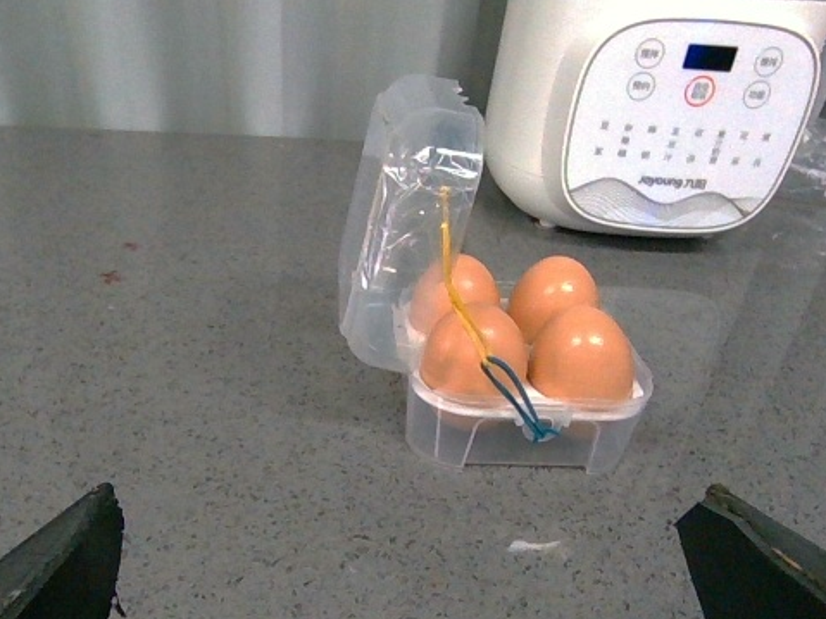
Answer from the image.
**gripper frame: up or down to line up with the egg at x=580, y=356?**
It's down in the gripper's frame.

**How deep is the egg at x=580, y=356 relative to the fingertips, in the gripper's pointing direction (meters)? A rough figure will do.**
Close to 0.15 m.

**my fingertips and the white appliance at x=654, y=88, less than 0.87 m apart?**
yes

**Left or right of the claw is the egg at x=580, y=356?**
Right, judging by the image.

